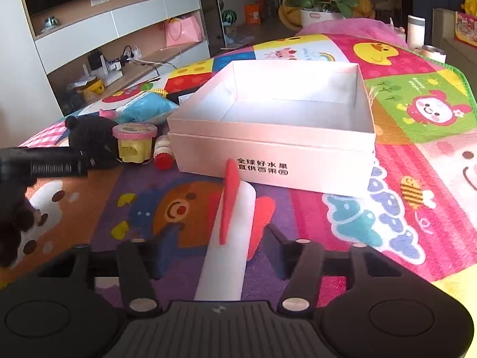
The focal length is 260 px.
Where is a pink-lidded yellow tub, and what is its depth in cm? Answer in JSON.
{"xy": [134, 141], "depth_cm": 28.6}
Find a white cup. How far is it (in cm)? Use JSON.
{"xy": [416, 32], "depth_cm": 56.9}
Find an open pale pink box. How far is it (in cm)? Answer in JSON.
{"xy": [271, 128], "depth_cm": 20.7}
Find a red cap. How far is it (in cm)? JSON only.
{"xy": [164, 162], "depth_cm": 28.8}
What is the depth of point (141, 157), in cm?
29.6
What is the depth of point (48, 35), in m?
0.948
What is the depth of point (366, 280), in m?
0.059
